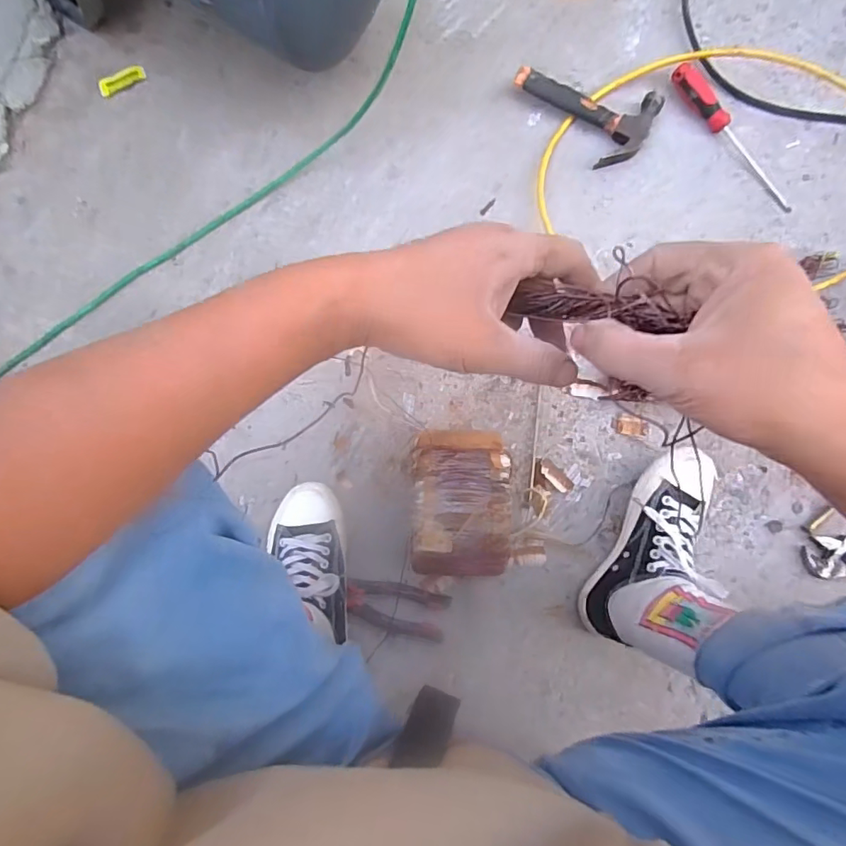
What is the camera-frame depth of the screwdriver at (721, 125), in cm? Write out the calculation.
Opposite edges: (681, 64), (785, 212)
Real size across the view ~ 25.2 cm
Size in pixels = sqrt((785 - 681)**2 + (212 - 64)**2) = 181 px
Focal length ~ 510 px
Distance from the camera = focal length * real size / size in pixels = 510 * 25.2 / 181 = 71.0 cm
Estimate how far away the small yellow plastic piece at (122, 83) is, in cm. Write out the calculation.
Opposite edges: (99, 91), (145, 71)
Real size across the view ~ 7.2 cm
Size in pixels = sqrt((145 - 99)**2 + (91 - 71)**2) = 50 px
Distance from the camera = focal length * real size / size in pixels = 510 * 7.2 / 50 = 73.4 cm
